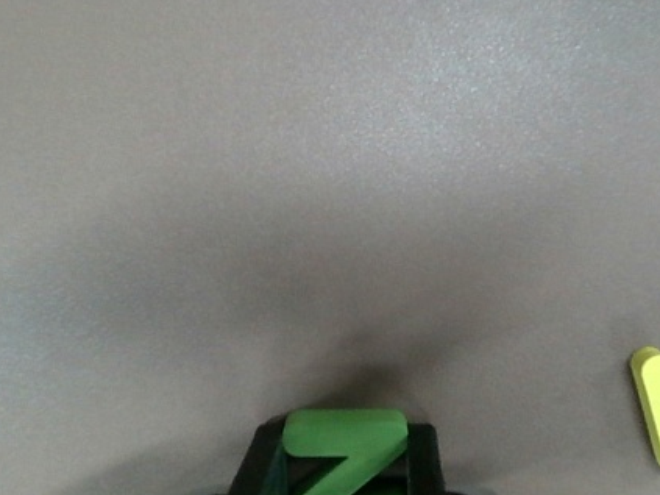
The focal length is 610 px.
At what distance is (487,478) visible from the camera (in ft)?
0.501

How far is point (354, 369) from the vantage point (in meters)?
0.153

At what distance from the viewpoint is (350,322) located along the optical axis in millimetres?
152

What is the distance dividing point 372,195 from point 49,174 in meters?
0.080

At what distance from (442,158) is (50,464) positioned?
0.419ft

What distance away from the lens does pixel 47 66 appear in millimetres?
152

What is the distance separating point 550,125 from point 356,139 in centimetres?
4.7

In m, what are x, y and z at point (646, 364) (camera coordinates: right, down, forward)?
(0.076, 0.028, 0.139)

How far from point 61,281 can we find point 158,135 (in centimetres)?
4.5

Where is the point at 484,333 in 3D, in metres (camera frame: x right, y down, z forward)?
(0.039, 0.021, 0.149)

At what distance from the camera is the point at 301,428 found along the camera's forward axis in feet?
0.485

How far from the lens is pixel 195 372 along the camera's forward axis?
15.7 centimetres

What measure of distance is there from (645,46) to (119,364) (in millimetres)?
152

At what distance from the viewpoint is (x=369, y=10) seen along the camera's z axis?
142mm

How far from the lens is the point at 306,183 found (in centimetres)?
14.9

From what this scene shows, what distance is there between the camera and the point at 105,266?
0.156 meters

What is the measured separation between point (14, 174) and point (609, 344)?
154 millimetres

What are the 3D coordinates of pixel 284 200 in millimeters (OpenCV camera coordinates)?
(-11, -12, 150)
